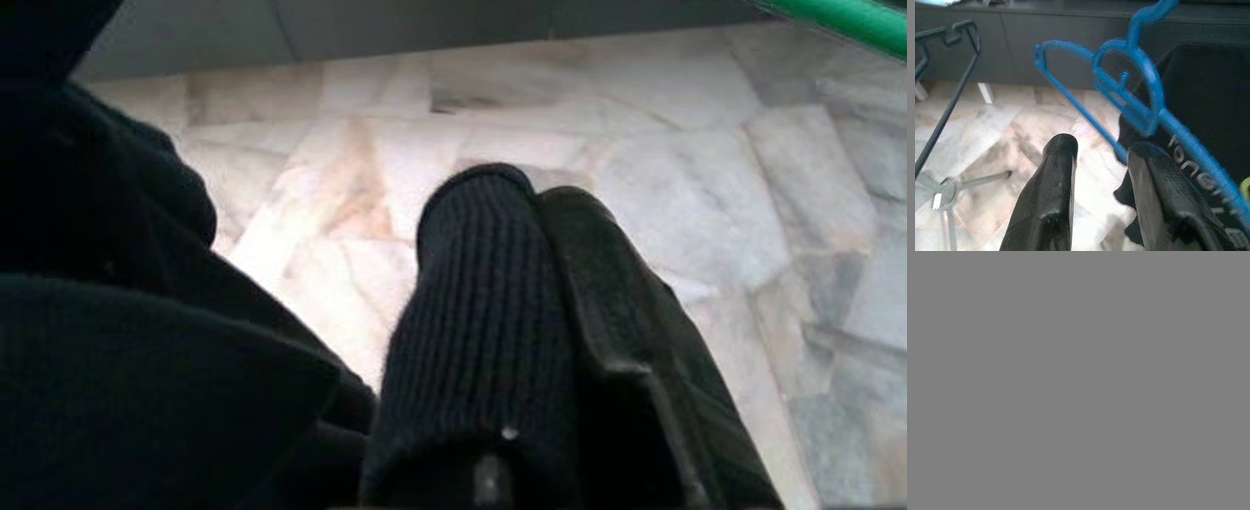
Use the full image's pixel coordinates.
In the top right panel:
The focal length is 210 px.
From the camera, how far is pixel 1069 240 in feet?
0.20

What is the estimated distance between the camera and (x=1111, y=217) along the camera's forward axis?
2.640 ft

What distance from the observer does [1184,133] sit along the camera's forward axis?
131mm

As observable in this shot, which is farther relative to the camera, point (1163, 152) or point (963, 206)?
point (963, 206)

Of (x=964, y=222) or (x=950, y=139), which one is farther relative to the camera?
(x=950, y=139)

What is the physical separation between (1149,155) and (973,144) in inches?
43.20

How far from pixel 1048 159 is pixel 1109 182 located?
34.03 inches

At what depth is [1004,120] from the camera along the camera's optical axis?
3.703 feet

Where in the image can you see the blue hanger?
(1124, 100)

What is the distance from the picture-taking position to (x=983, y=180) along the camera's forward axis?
732mm

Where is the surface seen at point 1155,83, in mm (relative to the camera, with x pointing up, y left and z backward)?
(26, -43, -127)

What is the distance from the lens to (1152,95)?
13.2 centimetres

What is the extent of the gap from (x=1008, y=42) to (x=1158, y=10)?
85.4 cm

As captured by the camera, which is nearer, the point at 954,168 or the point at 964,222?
the point at 964,222

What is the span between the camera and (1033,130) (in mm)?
1088

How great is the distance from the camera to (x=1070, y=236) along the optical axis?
6.3 cm

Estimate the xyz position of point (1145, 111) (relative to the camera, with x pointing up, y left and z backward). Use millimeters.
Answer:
(11, -45, -152)

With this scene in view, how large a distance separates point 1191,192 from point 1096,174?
0.88 meters
